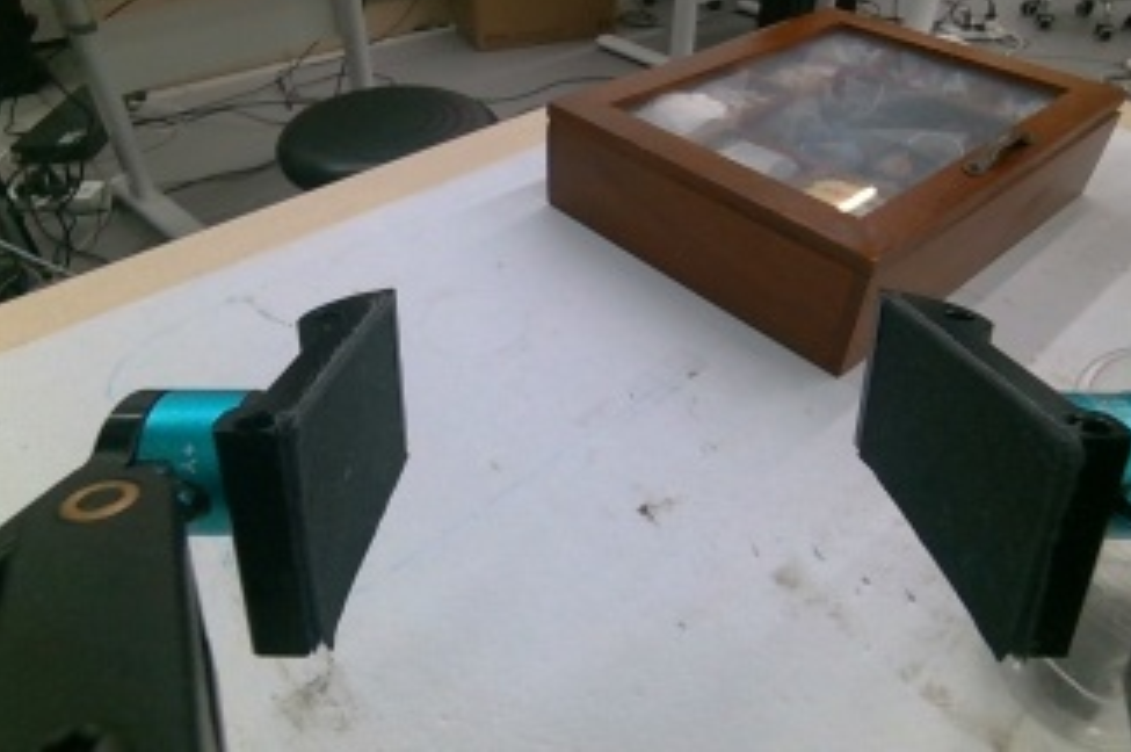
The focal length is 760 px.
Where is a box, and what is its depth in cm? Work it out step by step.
Pixel: (826, 161)
Edge pixels: (550, 111), (1016, 241)
Span in pixels = √((1016 − 550)² + (241 − 111)²) = 484 px
Real span ≈ 24.8 cm
Distance = focal length × real span ÷ span in pixels = 760 × 24.8 ÷ 484 = 38.9 cm
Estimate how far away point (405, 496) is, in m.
0.270
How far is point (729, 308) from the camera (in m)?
0.351
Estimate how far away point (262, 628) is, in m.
0.078
